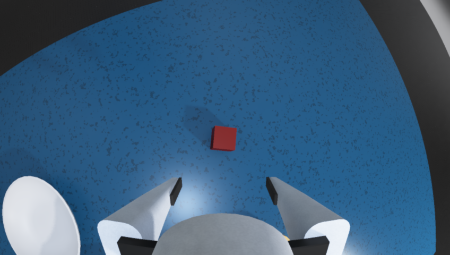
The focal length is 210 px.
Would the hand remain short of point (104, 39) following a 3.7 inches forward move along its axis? Yes
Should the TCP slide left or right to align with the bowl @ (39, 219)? left
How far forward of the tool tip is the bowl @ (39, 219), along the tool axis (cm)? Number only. 3.4
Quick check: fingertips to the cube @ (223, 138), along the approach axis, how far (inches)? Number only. 4.1
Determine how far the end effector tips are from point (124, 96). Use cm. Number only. 19.8
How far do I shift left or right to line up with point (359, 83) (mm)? right: 271
